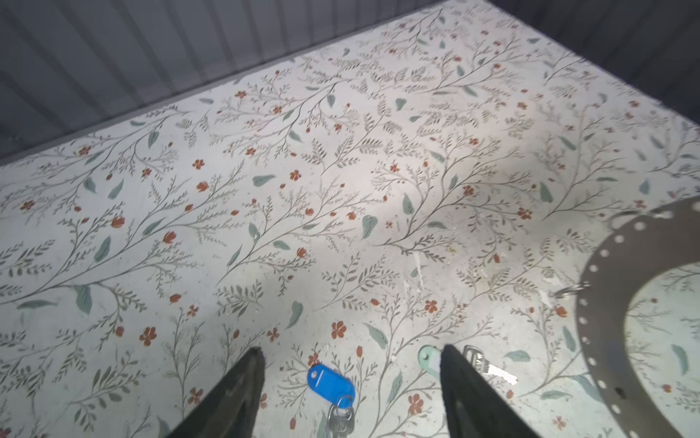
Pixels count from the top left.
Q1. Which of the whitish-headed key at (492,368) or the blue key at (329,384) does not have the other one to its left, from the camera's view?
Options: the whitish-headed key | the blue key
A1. the blue key

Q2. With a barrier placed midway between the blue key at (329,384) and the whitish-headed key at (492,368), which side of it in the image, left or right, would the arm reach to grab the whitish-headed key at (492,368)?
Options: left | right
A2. right

